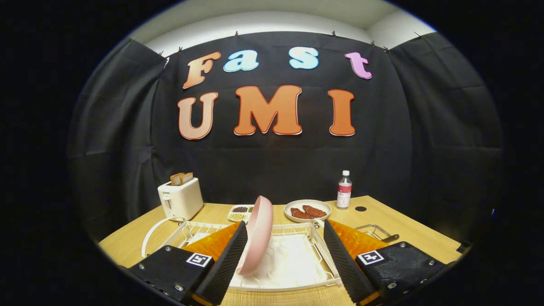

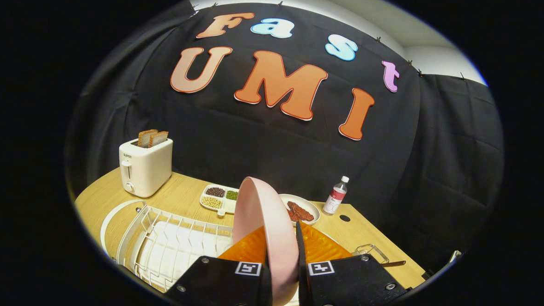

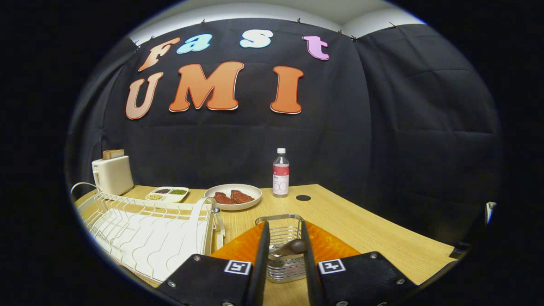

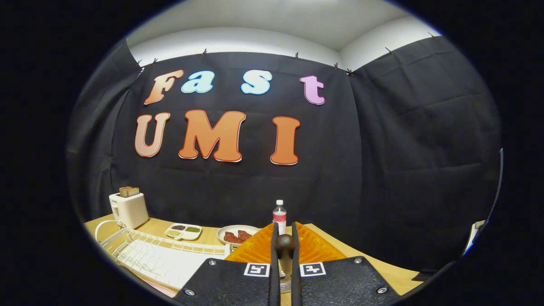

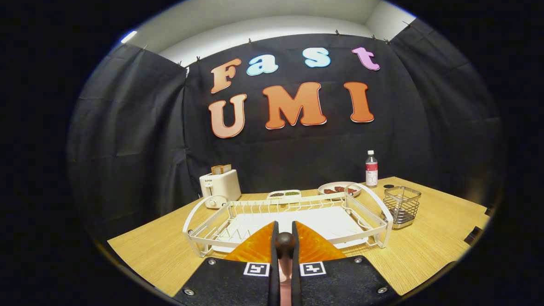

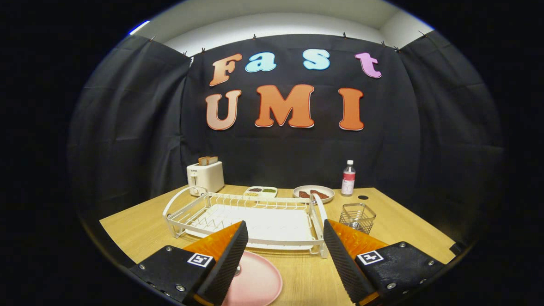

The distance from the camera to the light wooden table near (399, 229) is 273 millimeters.
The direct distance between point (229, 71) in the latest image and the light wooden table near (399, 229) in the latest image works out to 1335 millimeters.
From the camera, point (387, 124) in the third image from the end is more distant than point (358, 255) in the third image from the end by 370 millimeters.
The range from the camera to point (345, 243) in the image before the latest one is 226 millimeters.
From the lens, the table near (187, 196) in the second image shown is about 415 millimeters away.
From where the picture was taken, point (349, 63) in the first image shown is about 715 millimeters away.
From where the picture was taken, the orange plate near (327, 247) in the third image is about 82 millimeters away.
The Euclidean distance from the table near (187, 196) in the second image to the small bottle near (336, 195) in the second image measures 529 millimeters.
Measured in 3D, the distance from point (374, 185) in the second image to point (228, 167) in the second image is 803 millimeters.
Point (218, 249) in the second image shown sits 248 millimeters from the camera.
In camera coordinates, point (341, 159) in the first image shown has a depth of 728 millimeters.
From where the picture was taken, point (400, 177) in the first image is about 669 millimeters away.
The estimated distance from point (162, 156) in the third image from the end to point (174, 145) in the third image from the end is 100 millimeters.
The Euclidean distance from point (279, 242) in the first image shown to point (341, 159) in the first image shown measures 568 millimeters.
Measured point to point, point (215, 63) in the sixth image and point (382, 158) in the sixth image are 1432 millimeters apart.
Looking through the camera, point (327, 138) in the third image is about 733 millimeters away.
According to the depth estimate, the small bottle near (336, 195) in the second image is 514 millimeters from the camera.
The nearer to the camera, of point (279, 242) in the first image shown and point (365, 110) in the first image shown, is point (279, 242) in the first image shown.
